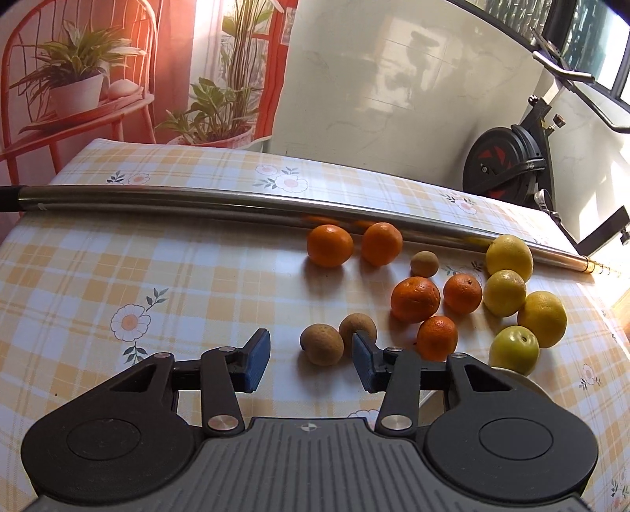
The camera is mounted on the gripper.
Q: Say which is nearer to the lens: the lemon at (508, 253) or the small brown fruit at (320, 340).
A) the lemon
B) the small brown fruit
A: B
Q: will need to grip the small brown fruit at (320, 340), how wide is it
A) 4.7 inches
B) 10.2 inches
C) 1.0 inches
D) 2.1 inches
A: C
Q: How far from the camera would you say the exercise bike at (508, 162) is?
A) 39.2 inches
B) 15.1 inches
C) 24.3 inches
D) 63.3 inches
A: A
